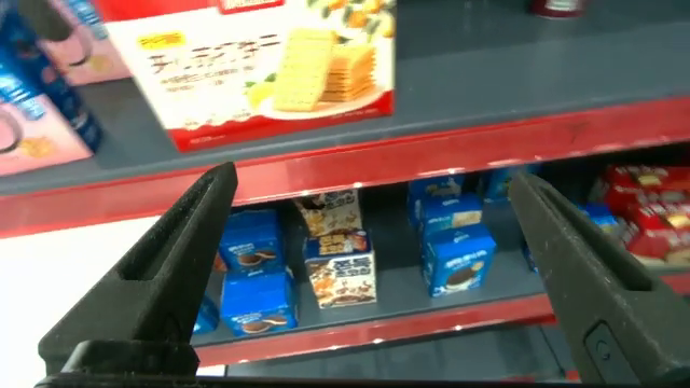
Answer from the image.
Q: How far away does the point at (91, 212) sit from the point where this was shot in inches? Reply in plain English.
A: 13.3 in from the camera.
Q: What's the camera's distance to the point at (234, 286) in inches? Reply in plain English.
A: About 23.9 in.
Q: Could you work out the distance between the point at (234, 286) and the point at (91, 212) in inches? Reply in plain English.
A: It comes to 12.0 in.
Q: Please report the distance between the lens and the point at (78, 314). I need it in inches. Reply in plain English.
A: I'd estimate 2.8 in.
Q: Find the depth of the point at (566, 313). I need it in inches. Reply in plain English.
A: It's 3.6 in away.
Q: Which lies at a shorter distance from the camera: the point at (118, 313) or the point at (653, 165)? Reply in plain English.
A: It's the point at (118, 313).
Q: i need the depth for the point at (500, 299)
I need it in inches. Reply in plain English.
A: It's 25.1 in away.
